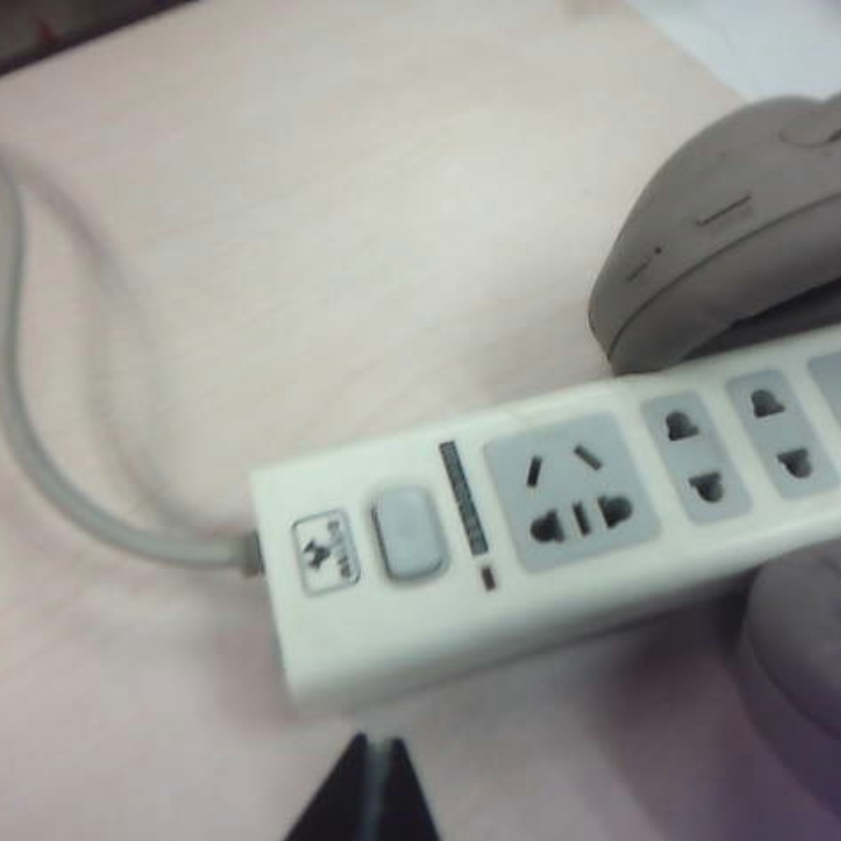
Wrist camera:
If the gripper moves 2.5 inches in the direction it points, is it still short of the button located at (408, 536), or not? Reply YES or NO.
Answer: YES
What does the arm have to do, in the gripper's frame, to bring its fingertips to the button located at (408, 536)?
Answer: left by 0.1 inches; down by 1.1 inches; forward by 3.2 inches
